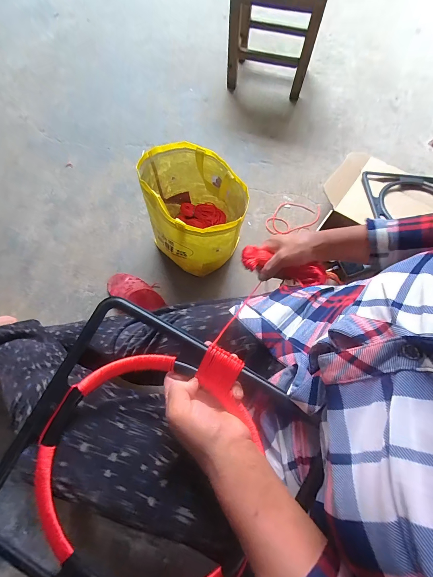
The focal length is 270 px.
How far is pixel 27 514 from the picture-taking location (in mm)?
314

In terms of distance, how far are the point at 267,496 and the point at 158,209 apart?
21.48 inches

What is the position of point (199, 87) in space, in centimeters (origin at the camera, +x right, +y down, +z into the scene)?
(-6.5, -76.4, 103.1)

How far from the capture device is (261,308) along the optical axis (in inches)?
15.92

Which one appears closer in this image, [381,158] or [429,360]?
[429,360]

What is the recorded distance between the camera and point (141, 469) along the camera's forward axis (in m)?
0.310

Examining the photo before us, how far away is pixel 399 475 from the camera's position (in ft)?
0.592

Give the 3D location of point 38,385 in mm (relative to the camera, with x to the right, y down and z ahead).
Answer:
(-267, 145, 399)

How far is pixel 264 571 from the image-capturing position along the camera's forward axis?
228mm

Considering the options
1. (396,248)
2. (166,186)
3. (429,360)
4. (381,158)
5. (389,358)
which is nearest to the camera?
(429,360)

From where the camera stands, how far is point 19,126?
1.004 m

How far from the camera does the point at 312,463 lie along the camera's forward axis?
28.6 cm

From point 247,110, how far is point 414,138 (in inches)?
23.21

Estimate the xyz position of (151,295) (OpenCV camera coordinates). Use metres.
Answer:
(-0.183, 0.021, 0.759)

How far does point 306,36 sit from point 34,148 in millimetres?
1034

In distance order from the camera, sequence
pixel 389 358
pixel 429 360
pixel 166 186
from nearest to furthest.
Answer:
pixel 429 360 < pixel 389 358 < pixel 166 186

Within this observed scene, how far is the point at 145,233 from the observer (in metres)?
0.873

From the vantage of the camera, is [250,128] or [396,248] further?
[250,128]

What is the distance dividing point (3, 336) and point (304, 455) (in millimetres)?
608

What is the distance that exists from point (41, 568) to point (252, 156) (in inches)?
41.01

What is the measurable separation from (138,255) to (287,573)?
77.5 centimetres

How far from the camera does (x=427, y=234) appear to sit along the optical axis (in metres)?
0.377

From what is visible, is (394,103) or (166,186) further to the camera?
(394,103)
